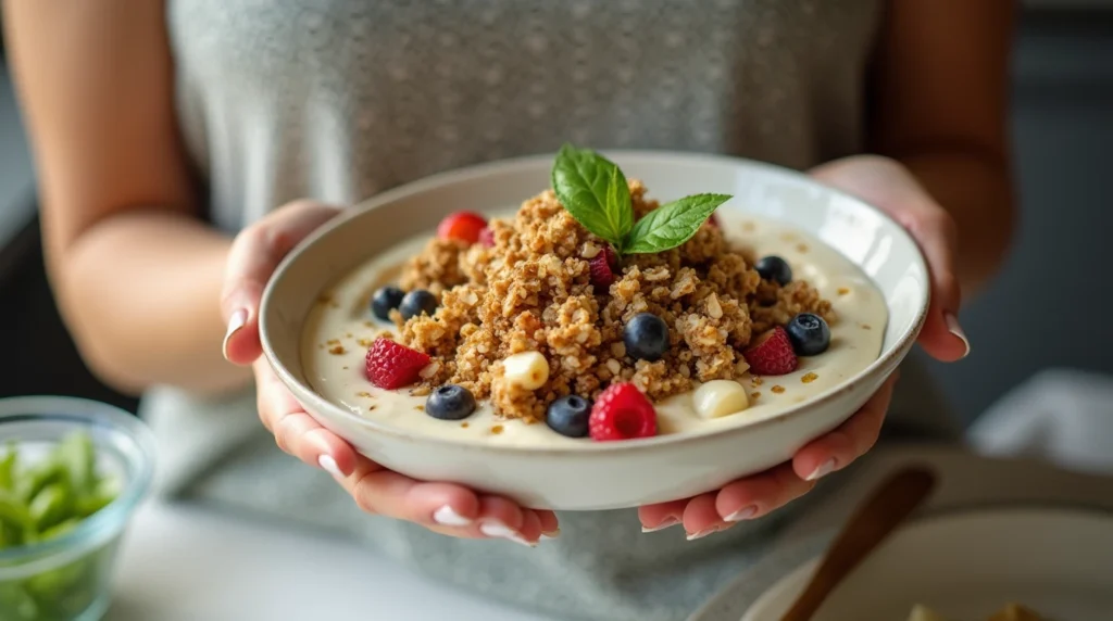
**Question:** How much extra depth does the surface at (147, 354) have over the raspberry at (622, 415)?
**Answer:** roughly 0.243 m

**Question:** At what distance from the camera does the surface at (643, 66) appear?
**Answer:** roughly 0.673 m

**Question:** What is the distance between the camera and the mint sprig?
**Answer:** roughly 0.531 m

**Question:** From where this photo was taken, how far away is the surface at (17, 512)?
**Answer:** roughly 0.624 m

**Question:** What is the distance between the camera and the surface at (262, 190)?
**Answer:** roughly 0.712 m

